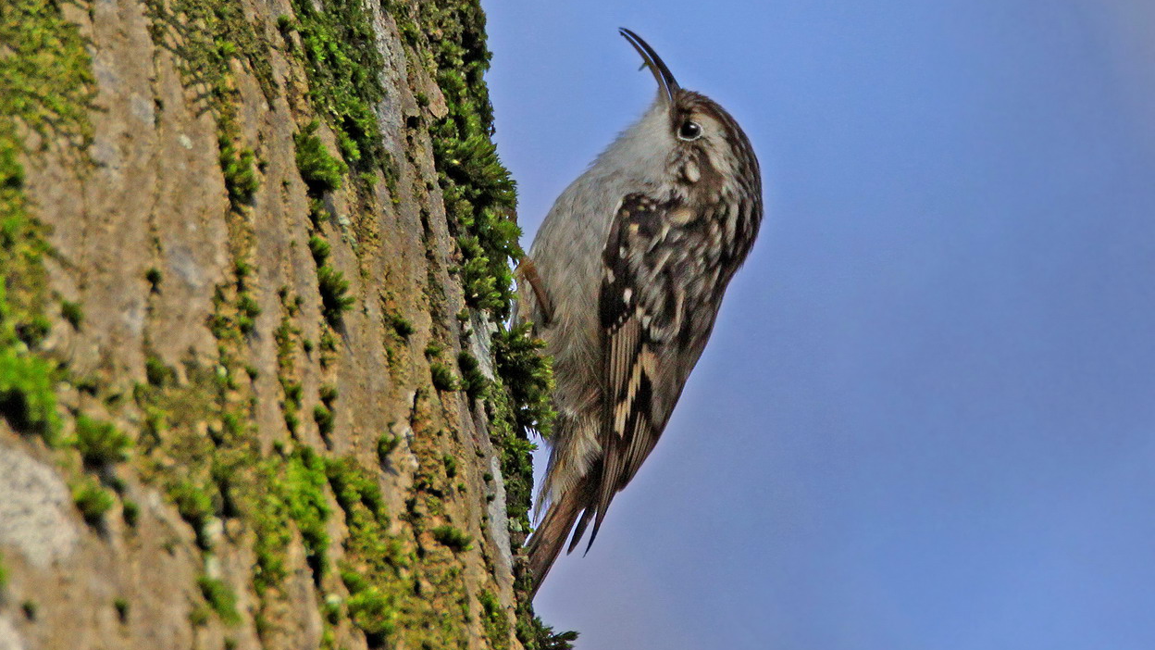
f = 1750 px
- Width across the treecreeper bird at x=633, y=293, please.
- approximately 4.2 cm
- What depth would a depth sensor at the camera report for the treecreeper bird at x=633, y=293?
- approximately 36.9 cm
